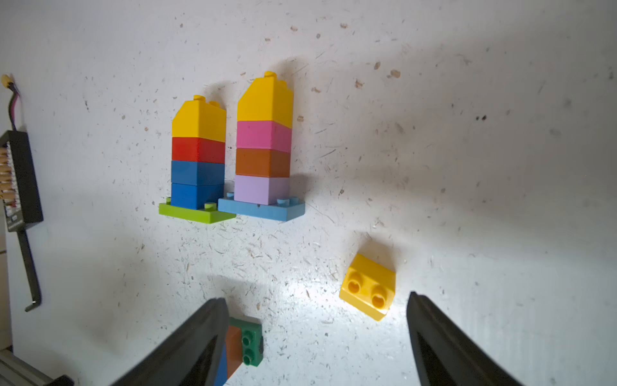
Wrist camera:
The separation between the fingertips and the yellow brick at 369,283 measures 61 mm.
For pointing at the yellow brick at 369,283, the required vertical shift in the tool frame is down.
